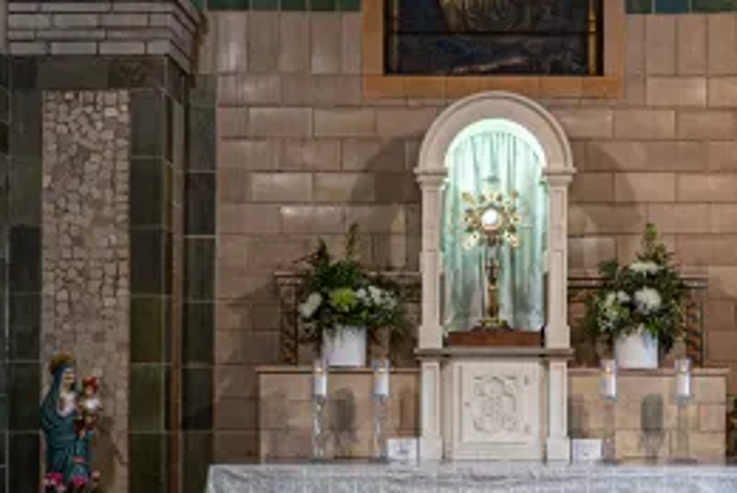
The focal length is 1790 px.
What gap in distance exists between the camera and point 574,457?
10.2m

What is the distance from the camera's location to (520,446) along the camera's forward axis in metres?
10.2

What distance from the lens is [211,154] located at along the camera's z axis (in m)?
11.0

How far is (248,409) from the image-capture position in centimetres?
1094

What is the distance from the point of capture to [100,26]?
1013cm

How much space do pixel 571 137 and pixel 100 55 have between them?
113 inches

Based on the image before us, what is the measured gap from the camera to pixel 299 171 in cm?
1101

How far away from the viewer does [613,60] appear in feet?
35.8

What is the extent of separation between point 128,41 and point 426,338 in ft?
7.80

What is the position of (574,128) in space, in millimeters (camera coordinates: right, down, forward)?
(1260, -722, 10911)

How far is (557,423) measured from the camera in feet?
33.5

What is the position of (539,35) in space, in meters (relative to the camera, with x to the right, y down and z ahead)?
(1.07, -1.31, 11.08)

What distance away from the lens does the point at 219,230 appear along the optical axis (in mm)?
10980

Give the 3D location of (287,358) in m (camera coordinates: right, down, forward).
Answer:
(-0.49, 0.68, 10.89)

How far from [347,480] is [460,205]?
1875 millimetres

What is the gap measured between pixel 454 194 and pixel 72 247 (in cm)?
225

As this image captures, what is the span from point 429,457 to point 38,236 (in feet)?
8.28

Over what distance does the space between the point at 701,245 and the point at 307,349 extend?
2.48m
